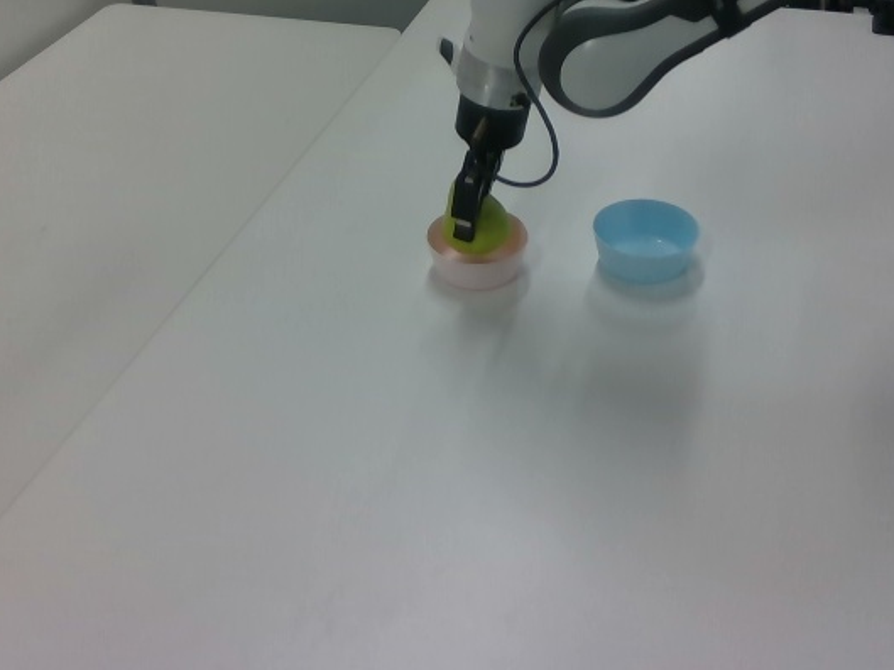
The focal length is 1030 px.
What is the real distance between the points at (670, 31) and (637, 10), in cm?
3.1
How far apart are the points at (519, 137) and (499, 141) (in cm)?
2.6
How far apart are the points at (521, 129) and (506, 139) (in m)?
0.020
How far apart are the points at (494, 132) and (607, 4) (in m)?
0.200
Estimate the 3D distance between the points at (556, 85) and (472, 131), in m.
0.160
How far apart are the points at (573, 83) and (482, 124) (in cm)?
16.6
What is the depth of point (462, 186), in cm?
105.8
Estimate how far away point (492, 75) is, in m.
0.996
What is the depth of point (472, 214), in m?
1.079
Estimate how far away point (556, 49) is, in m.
0.888
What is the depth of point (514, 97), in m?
1.011
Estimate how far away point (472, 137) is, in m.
1.056
